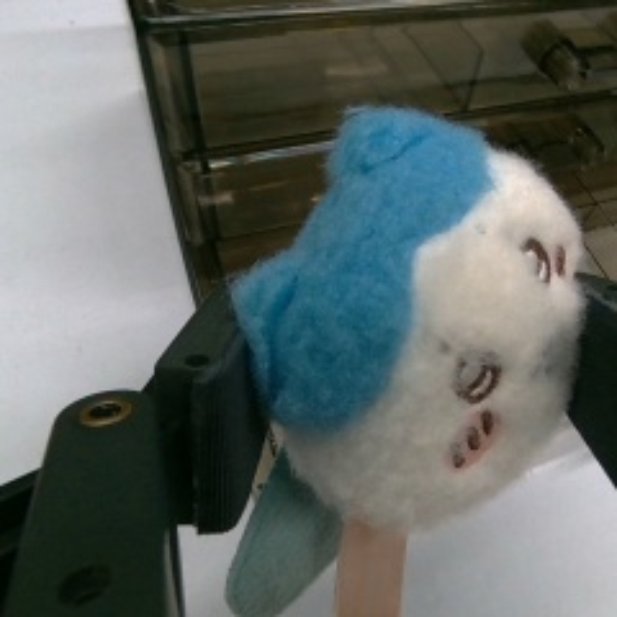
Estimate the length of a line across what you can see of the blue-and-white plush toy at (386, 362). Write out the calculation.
Real size ≈ 4.8 cm
Edge pixels: (251, 360), (573, 365)
Size in pixels = √((573 − 251)² + (365 − 360)²) = 322 px
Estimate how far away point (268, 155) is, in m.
0.140
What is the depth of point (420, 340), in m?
0.070
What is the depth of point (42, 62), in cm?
25.2
